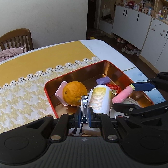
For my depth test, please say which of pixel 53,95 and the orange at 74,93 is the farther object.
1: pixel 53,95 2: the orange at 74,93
1
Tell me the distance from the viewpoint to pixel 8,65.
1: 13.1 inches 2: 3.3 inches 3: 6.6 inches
1
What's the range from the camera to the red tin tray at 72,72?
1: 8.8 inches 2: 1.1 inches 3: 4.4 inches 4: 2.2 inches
1
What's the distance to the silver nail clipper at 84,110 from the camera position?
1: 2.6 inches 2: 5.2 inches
2
